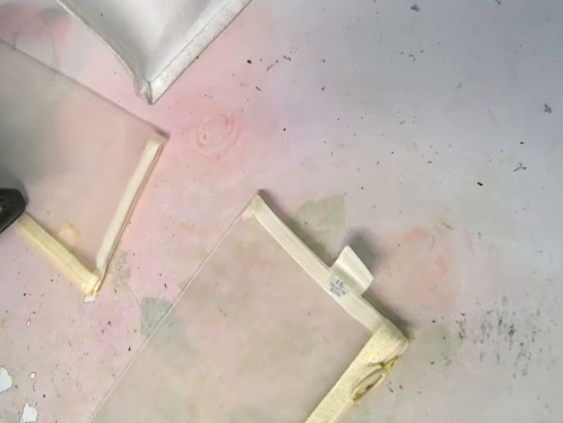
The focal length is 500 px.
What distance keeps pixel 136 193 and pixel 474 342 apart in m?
0.229

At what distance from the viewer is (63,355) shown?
1.164 ft

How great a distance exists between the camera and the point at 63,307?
360 millimetres

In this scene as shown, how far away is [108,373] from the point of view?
34.3 centimetres

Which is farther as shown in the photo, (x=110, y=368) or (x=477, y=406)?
(x=110, y=368)

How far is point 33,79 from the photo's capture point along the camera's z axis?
0.397m

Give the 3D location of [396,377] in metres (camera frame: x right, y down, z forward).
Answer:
(0.060, 0.083, 0.294)

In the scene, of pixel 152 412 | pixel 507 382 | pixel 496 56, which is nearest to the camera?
pixel 507 382

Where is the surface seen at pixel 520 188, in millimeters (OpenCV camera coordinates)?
(125, -13, 289)

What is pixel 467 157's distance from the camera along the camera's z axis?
0.980 ft

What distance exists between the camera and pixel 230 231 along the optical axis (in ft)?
1.081

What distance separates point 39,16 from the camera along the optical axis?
1.331 ft

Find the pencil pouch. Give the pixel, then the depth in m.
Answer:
[51, 141], 0.383 m

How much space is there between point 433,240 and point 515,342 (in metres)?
0.060

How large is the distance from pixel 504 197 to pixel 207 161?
180 mm

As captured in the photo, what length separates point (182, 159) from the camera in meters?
0.347

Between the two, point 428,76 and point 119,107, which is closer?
point 428,76

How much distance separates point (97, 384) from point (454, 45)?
31.1 centimetres
